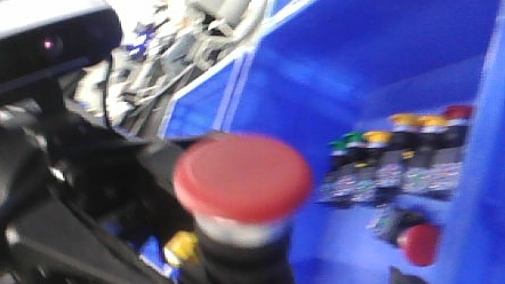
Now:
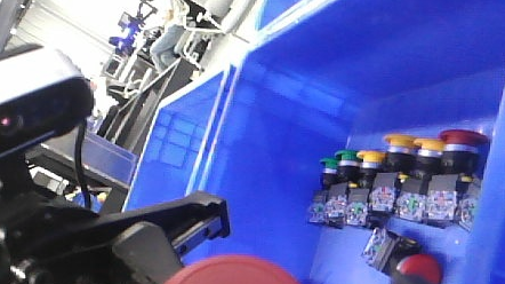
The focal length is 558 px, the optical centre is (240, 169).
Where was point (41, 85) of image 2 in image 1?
[78, 13]
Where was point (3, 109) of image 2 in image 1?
[46, 31]
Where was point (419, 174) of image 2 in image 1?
[424, 150]
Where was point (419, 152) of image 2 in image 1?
[424, 130]
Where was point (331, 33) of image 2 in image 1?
[341, 15]
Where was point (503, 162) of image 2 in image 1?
[492, 99]
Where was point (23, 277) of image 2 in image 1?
[61, 178]
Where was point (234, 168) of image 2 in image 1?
hidden
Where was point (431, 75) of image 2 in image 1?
[436, 58]
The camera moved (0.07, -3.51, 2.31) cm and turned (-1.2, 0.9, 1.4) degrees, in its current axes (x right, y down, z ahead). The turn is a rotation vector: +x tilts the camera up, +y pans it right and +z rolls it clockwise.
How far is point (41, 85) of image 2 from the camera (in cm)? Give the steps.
Same point in image 1: (78, 13)
Lens distortion: small
Without the rotation = (78, 13) rotated by (1.2, -0.9, -1.4) degrees = (63, 4)
Disparity in y = 4 − 85 = -81 px
Pixels from centre = 4 − 169 = -165 px
Depth = (focal length × move down − pixels from centre × move ahead) / disparity = (558 × (-3.51) − (-165) × 2.31) / (-81) = (-1958.58 − (-381.15)) / (-81) = -1577.43 / (-81) = 19.5 cm
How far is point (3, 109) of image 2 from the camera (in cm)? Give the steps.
Same point in image 1: (46, 31)
Lens distortion: small
Without the rotation = (46, 31) rotated by (1.2, -0.9, -1.4) degrees = (32, 23)
Disparity in y = 23 − 109 = -86 px
Pixels from centre = 23 − 169 = -146 px
Depth = (focal length × move down − pixels from centre × move ahead) / disparity = (558 × (-3.51) − (-146) × 2.31) / (-86) = (-1958.58 − (-337.26)) / (-86) = -1621.32 / (-86) = 18.9 cm
